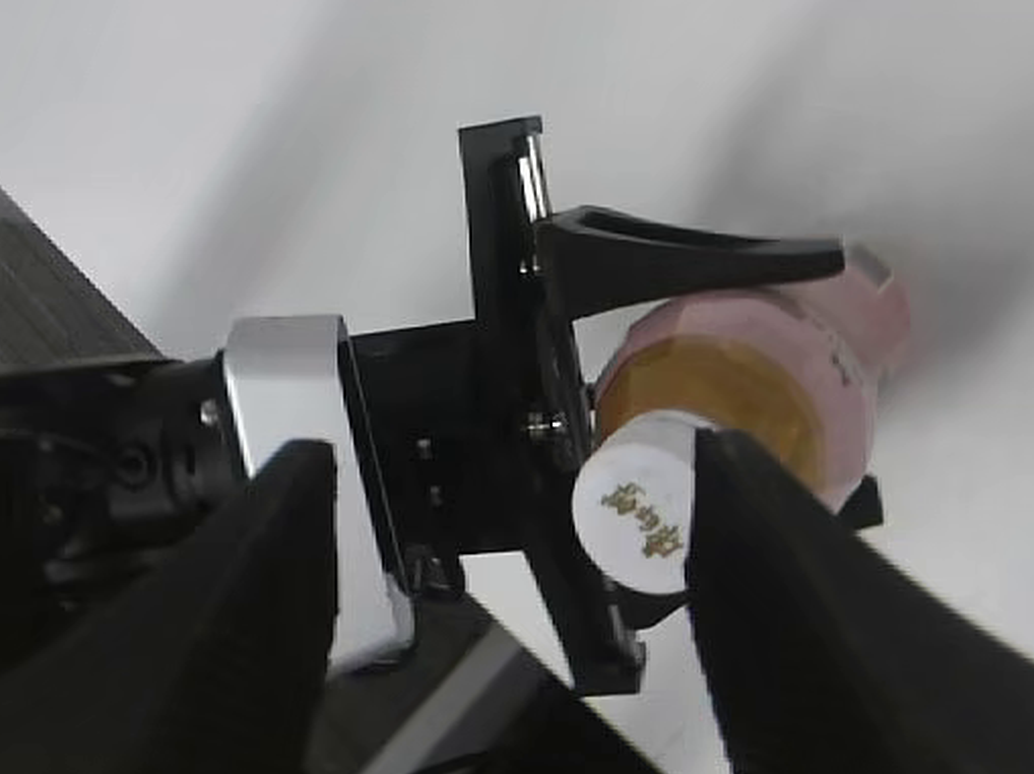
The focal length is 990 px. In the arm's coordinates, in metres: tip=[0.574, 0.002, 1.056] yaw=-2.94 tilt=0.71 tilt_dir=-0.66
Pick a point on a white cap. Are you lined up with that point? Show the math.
White cap: at (634, 484)
Spot straight below the gripper: (675, 468)
Offset right in the picture ≈ -0.008 m
Offset up in the picture ≈ -0.003 m
Picture right, in the arm's axes = (cos(yaw), sin(yaw)) = (cos(-2.94), sin(-2.94)) = (-0.980, -0.200)
Picture up, in the arm's axes = (-sin(yaw), cos(yaw)) = (0.200, -0.980)
Move = offset right * picture right + offset up * picture up = -0.008 * (-0.980, -0.200) + (-0.003) * (0.200, -0.980) = (0.007, 0.005) m
New position = tip + move = (0.574, 0.002) + (0.007, 0.005) = (0.581, 0.007) m
Distance to move = sqrt(0.007^2 + 0.005^2) = 0.009 m
Lined up (within 0.02 m)? 0.009 < 0.02, so yes
